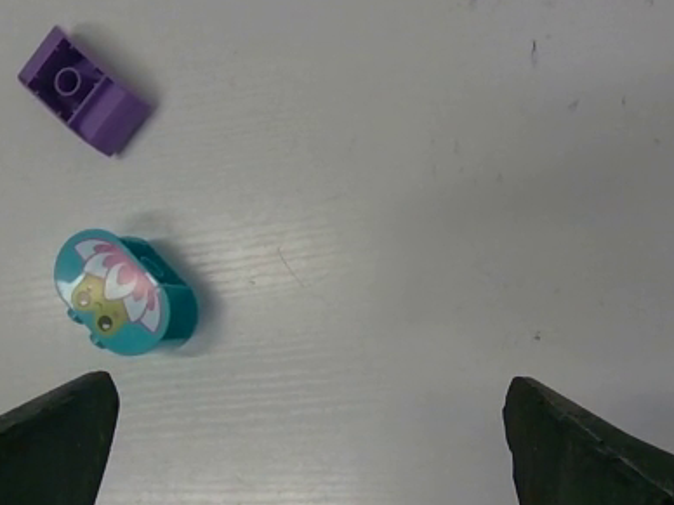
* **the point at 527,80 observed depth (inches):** 11.7
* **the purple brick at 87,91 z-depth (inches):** 12.6
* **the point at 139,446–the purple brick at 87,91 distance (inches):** 6.6
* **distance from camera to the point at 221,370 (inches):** 12.3
